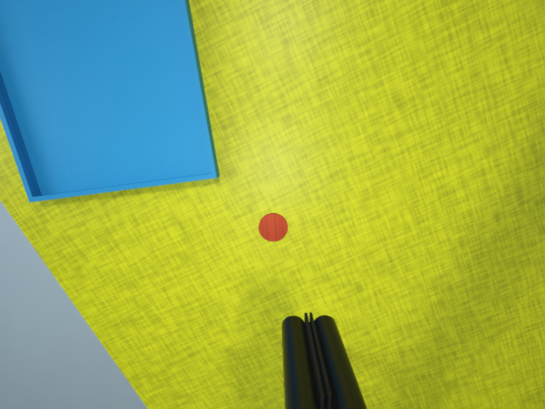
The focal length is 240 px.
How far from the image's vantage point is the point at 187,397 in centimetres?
25.5

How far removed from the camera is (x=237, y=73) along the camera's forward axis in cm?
18.9

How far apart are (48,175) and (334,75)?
24.7cm

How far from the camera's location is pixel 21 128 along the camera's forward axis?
0.20 m

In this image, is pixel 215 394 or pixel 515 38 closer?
pixel 515 38

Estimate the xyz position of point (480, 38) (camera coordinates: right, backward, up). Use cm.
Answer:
(15.5, -18.2, 12.3)

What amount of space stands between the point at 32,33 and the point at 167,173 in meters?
0.14

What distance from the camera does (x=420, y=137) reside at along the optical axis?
198mm

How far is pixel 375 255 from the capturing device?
22.0 cm

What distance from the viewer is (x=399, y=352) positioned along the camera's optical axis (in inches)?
9.49

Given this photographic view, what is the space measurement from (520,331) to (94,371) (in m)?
1.80

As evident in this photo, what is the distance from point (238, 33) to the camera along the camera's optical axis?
7.21 inches

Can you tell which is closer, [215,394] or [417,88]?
[417,88]

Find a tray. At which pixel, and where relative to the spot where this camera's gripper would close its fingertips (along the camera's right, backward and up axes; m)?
[103,95], offset (-0.143, -0.112, 0.125)

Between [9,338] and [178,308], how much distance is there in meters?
1.77

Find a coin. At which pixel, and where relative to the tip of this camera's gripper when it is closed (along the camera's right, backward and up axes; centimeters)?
(272, 227), offset (-1.1, -13.4, 2.1)

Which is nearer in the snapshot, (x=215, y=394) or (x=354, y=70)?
(x=354, y=70)

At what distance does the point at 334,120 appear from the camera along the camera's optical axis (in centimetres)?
19.6

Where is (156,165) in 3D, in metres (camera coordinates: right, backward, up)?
(-0.096, -0.202, 0.032)
